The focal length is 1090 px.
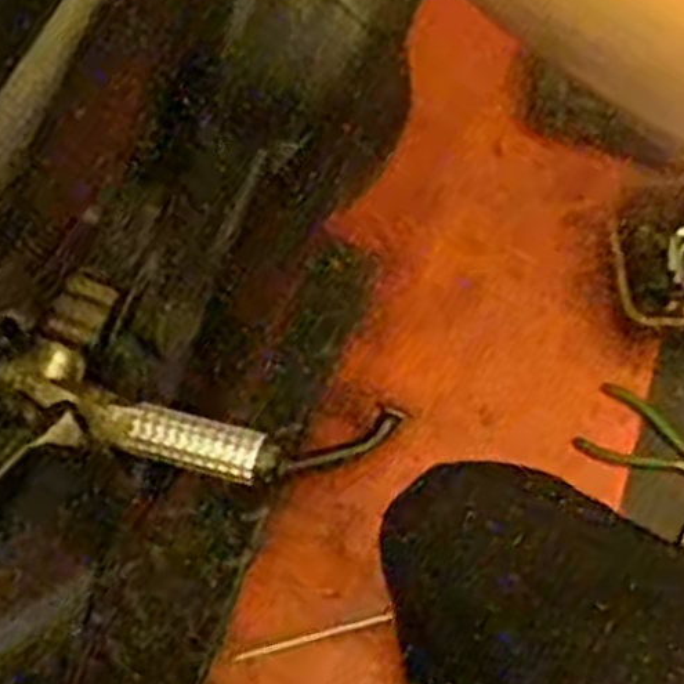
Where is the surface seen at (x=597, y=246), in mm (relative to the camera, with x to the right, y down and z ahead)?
(226, -85, 956)

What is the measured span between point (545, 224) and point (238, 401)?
1.015ft

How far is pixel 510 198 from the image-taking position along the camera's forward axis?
95.2cm

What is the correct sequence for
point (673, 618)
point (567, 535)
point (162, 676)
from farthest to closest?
point (162, 676)
point (567, 535)
point (673, 618)

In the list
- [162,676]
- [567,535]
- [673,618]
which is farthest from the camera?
[162,676]

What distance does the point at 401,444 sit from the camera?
3.065 ft

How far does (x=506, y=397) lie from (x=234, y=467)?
48.3 centimetres

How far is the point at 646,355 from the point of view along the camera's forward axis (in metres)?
0.972

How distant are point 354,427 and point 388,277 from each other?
0.137 m

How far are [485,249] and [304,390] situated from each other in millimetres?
204

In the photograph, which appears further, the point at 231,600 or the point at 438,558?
the point at 231,600

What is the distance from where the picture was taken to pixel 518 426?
94.6 centimetres

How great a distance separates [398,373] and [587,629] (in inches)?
13.63

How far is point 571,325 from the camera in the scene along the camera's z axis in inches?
38.08

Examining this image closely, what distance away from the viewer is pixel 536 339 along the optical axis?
0.967 meters

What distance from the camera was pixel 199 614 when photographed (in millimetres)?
898

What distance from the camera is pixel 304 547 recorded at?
920 millimetres

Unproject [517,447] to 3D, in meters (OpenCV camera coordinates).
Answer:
(0.154, 0.092, 0.945)

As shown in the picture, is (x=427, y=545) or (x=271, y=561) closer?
(x=427, y=545)

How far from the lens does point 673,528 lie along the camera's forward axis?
0.922 metres

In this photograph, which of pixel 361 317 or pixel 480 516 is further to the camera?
pixel 361 317

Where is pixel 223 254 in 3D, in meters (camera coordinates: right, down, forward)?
(-0.097, -0.071, 0.911)

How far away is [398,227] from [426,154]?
6.8 centimetres
